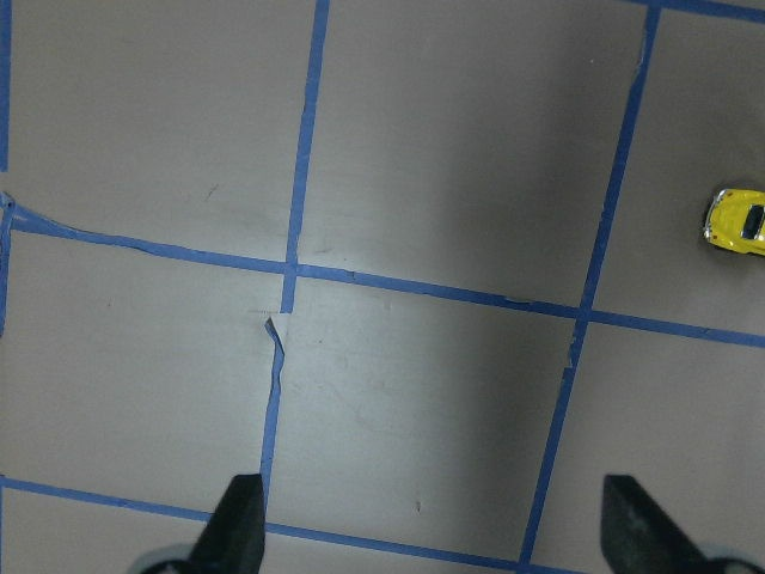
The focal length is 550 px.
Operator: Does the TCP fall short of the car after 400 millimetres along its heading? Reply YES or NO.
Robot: NO.
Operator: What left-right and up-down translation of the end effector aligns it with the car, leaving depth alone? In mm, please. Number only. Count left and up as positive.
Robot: [-247, 83]
